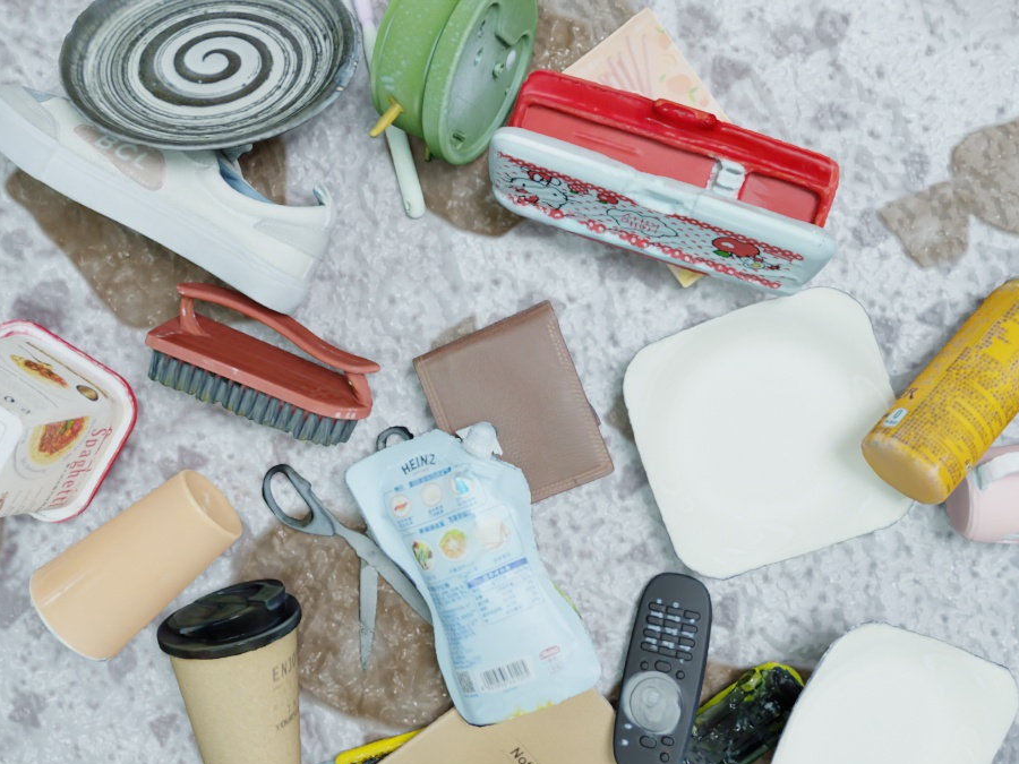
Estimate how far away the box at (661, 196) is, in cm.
60.0
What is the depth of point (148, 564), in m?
0.656
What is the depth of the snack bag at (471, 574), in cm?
66.6
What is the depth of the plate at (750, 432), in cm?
67.0
